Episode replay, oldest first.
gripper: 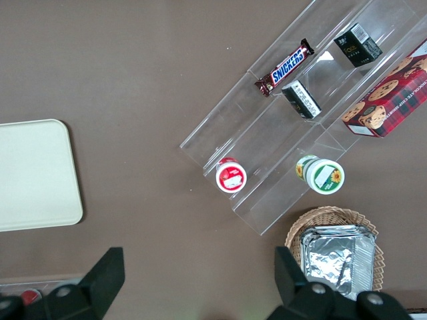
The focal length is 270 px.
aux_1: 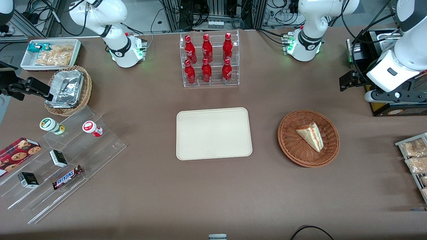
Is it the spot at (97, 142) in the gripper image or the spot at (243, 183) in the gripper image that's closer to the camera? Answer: The spot at (243, 183) in the gripper image.
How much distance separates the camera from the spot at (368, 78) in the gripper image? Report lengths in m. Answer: Roughly 0.455 meters.
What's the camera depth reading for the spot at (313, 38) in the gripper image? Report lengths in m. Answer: Roughly 0.577 meters.
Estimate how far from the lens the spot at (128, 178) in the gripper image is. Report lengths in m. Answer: Roughly 0.637 meters.
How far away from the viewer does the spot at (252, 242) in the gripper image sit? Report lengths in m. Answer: Roughly 0.668 meters.
